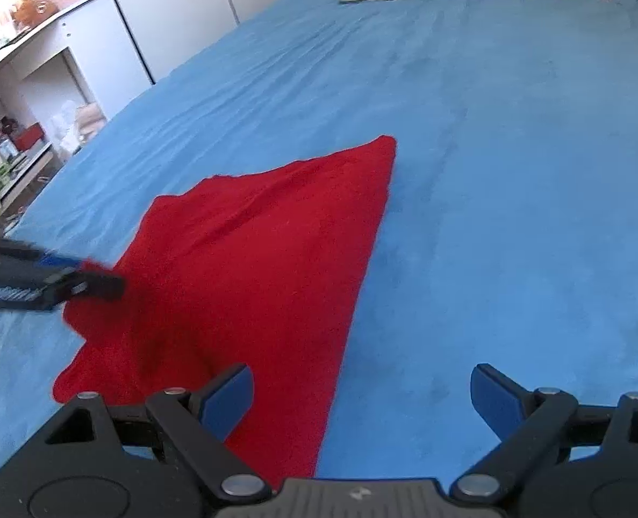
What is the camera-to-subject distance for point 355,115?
0.497 meters

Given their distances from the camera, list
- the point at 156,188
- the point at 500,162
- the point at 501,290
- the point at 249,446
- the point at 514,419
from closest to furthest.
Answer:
1. the point at 514,419
2. the point at 249,446
3. the point at 501,290
4. the point at 500,162
5. the point at 156,188

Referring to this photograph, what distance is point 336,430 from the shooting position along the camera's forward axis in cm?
21.0

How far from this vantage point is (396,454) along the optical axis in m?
0.190

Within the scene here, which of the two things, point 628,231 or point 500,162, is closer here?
point 628,231

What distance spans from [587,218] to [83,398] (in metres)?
0.341

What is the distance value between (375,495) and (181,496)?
3.1 centimetres

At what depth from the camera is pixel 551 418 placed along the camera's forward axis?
0.236ft

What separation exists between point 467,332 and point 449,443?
0.073 meters

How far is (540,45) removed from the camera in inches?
22.86

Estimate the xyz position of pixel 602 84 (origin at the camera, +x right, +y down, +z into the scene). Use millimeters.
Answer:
(404, -271, 441)

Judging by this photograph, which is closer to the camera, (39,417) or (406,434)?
(406,434)

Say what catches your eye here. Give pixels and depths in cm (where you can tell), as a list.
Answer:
- blue bed sheet [542,185]: 31.3 cm
- red cloth [257,266]

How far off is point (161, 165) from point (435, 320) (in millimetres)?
463

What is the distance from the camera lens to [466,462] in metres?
0.175

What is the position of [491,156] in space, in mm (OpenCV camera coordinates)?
(168, -105, 364)

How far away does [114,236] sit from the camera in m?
0.444

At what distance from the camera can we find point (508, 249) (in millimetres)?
272
